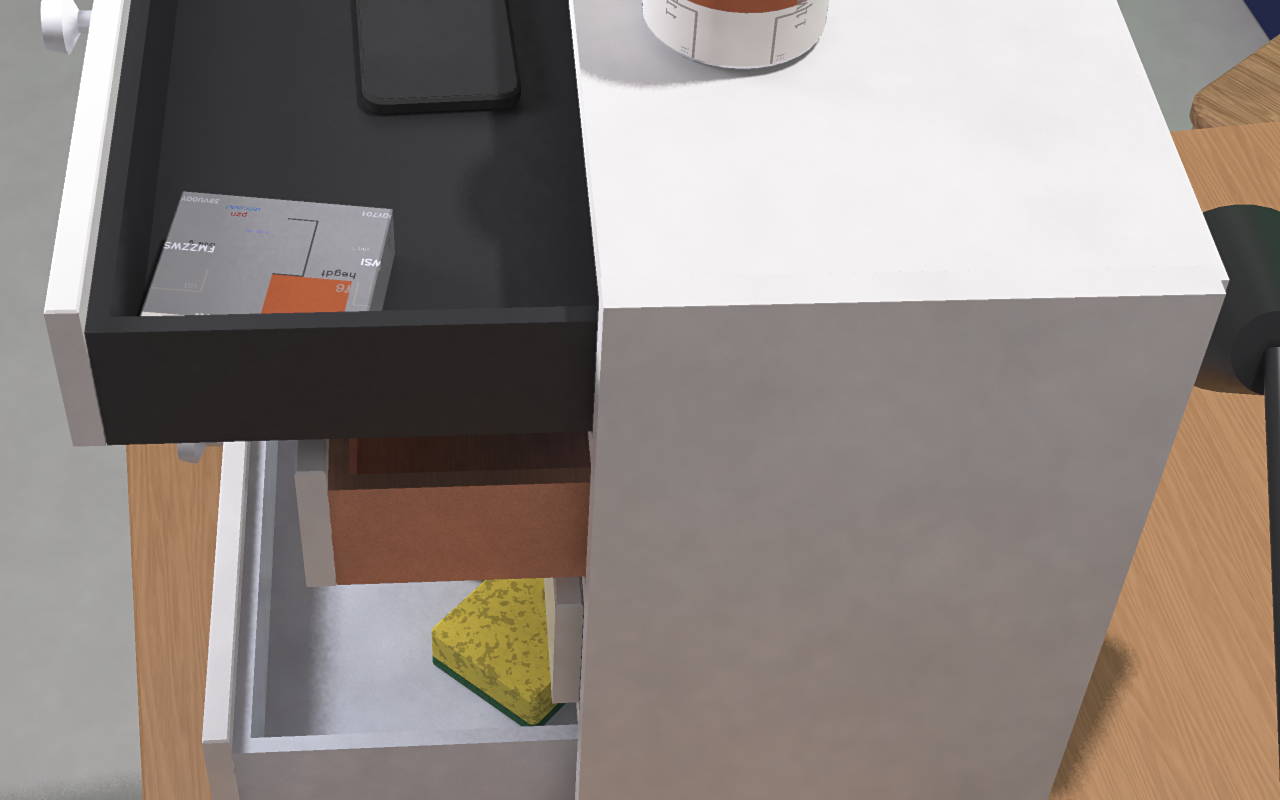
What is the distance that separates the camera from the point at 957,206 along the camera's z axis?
76.2 centimetres

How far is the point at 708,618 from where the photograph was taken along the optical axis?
849mm

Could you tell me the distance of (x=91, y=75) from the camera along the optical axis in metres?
0.816

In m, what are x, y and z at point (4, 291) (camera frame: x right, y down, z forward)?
(-0.825, -0.141, 2.686)

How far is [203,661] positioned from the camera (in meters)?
1.167

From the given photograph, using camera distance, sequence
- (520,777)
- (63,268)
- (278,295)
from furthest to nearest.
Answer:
(520,777) → (278,295) → (63,268)

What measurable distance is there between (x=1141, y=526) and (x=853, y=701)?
6.03 inches

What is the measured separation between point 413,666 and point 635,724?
0.180m

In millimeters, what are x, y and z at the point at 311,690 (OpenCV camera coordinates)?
(-163, 144, 1028)

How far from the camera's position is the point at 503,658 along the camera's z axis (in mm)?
1012

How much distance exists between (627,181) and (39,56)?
2.460 metres

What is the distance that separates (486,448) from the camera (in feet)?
2.966

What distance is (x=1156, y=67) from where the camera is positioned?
3139mm

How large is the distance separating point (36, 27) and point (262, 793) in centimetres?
234.8

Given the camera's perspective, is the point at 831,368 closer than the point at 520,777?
Yes

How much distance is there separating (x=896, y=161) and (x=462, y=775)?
0.369 metres

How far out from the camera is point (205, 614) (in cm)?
119.0

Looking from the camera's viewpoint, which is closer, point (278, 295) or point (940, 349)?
point (940, 349)

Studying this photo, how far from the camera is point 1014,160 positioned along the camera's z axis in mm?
781

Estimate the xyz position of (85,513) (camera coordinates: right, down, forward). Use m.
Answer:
(-0.653, 0.134, 2.438)

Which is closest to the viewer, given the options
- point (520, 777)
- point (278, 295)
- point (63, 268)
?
point (63, 268)

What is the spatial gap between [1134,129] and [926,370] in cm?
13.6

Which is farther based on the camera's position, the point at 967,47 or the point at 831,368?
the point at 967,47
